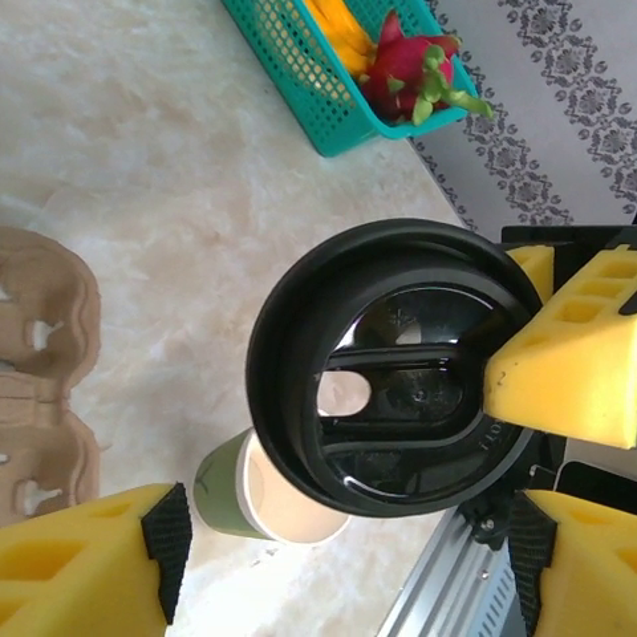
Which direction, left or right in the image, do you nudge the cup seen at (270,485) to move it farther from the lid seen at (396,365)?
left
When passing the cup seen at (270,485) over to the lid seen at (396,365), does the object travel rightward in the photo?
yes
